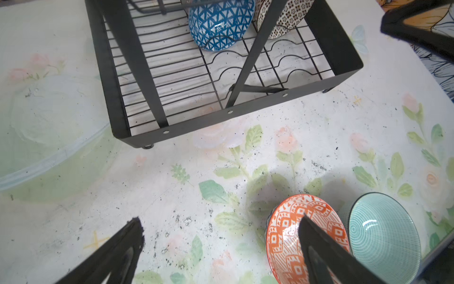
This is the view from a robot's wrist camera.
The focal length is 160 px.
**Question:** Would the gripper be described as being to the right of the dish rack located at (175, 88)? Return JSON.
**Answer:** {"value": true}

**Question:** For the gripper to back away from the dish rack located at (175, 88), is the correct image-space direction up or down? Return JSON.
**Answer:** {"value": "down"}

**Question:** To move the dish rack located at (175, 88) onto the spot where the bowl located at (220, 22) is, which way and how far in camera left/right, up/down and forward/back? (in centimeters) Positive means right and down and forward. Return JSON.
**Answer:** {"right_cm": 8.1, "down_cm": -12.6, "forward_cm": 1.8}

